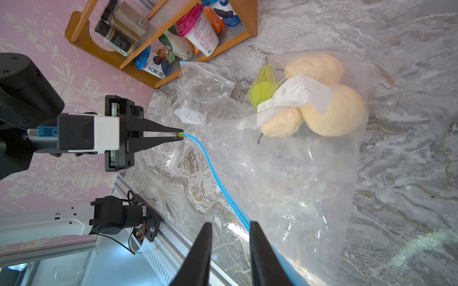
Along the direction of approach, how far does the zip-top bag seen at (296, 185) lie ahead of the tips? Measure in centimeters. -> 16.6 cm ahead.
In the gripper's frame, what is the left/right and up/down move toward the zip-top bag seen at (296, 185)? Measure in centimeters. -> The gripper should go 12.1 cm to the right and 11.1 cm down.
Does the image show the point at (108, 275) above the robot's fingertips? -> No.
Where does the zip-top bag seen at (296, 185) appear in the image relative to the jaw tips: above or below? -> The zip-top bag seen at (296, 185) appears above the jaw tips in the image.
